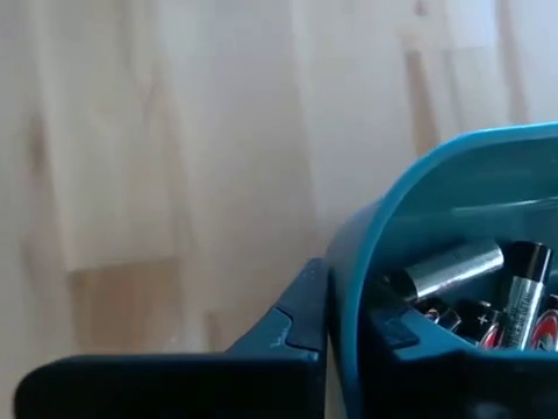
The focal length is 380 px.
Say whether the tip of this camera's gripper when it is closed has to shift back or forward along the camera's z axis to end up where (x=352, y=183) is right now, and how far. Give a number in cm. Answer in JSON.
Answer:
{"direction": "forward", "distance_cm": 3.4}

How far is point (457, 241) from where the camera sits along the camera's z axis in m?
0.14

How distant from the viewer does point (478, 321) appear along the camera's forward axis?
128mm

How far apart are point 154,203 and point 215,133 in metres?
0.03

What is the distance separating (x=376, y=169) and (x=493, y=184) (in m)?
0.04

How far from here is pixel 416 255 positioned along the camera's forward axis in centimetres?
13.5

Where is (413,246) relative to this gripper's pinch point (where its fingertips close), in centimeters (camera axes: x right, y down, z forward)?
(3.3, -0.5, 2.6)

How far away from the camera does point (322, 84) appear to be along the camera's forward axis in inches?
5.57

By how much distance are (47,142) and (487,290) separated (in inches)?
6.47

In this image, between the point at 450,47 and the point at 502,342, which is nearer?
the point at 502,342

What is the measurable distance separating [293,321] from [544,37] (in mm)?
167

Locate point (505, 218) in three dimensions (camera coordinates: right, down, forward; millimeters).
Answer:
(86, 3, 139)

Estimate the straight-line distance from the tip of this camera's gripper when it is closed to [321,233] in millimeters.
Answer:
34

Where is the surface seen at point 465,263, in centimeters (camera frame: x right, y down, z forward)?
(6.6, 1.9, 12.9)

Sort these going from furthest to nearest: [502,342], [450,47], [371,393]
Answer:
1. [450,47]
2. [502,342]
3. [371,393]

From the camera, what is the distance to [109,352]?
132 mm

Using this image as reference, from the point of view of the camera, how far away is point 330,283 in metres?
0.09

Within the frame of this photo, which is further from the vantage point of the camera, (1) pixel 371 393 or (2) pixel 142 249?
(2) pixel 142 249

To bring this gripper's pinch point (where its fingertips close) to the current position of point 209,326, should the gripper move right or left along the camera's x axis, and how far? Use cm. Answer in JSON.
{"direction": "left", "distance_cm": 4.0}

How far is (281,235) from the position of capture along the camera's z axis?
139mm

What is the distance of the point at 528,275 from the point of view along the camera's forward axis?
0.13 m

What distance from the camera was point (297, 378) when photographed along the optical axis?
3.5 cm

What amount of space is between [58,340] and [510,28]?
0.686 feet

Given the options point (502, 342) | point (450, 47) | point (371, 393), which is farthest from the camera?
point (450, 47)

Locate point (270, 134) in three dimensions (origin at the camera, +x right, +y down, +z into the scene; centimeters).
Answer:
(-0.3, -2.8, 13.9)

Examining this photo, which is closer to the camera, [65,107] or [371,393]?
[371,393]

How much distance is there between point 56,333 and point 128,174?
0.192ft
